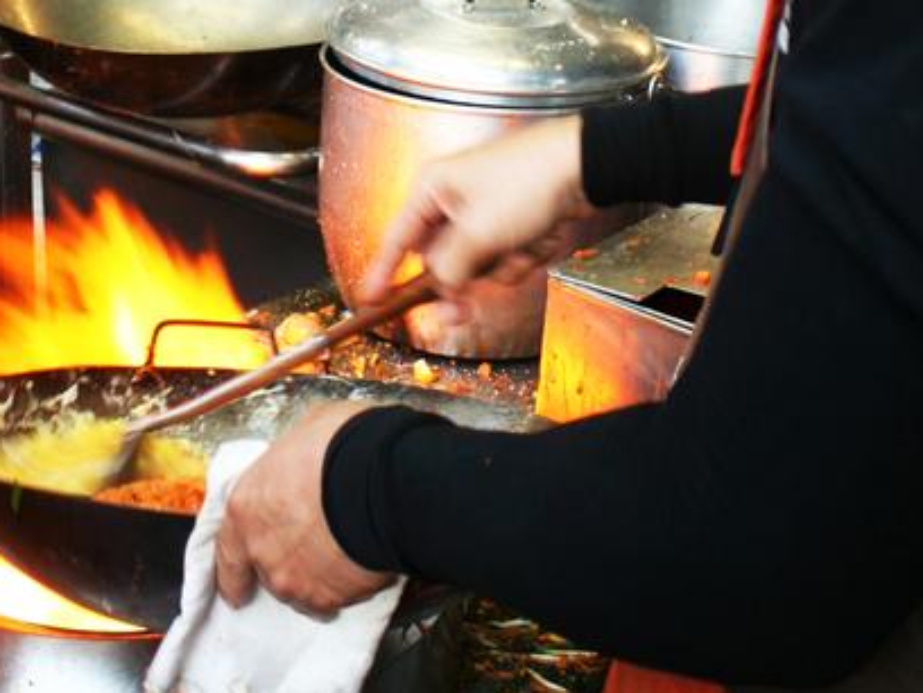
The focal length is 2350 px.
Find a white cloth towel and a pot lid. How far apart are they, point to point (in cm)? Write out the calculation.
White cloth towel: pixel (261, 639), depth ~ 148.1 cm
Pot lid: pixel (494, 44), depth ~ 204.3 cm
Gap in the image plane ~ 48.8 cm
Depth gap = 204.3 - 148.1 = 56.2 cm
Total distance = sqrt(gap in the image plane**2 + depth gap**2) = sqrt(48.8**2 + 56.2**2) = 74.4 cm
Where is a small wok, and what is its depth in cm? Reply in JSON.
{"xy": [109, 531], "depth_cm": 158.5}
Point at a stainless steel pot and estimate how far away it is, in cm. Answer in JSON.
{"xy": [451, 107], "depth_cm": 203.1}
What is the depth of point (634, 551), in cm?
123.1
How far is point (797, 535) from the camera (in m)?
1.201
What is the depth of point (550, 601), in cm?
126.4
